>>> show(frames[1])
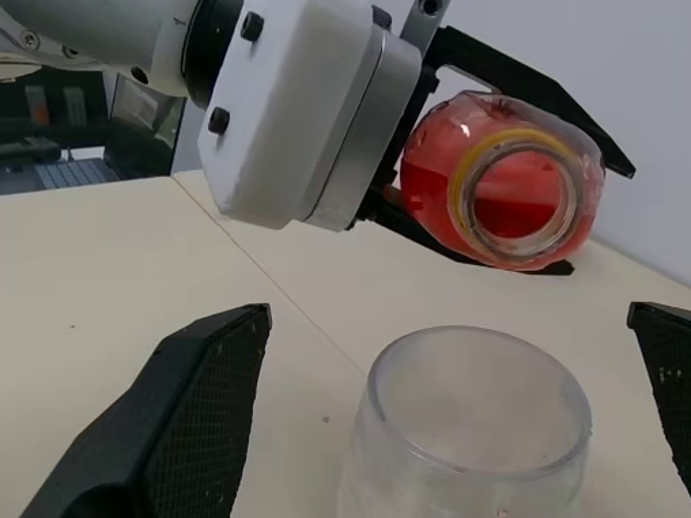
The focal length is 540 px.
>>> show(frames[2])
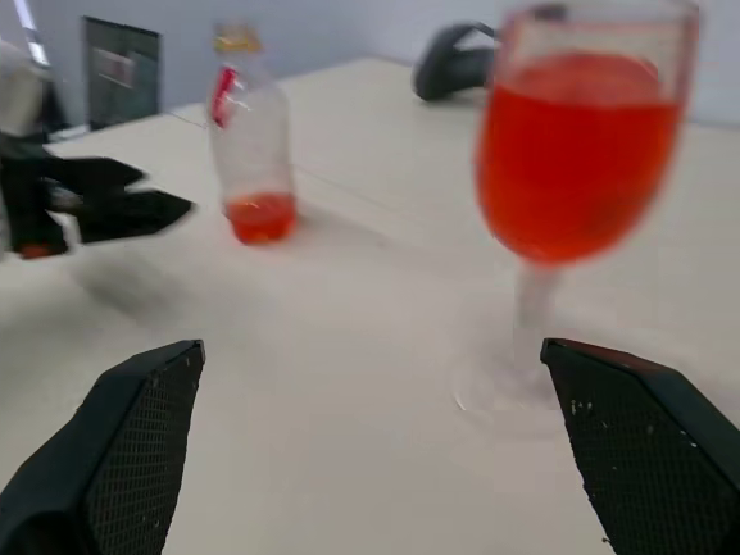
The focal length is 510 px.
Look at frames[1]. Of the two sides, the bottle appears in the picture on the right.
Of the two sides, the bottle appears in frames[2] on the left.
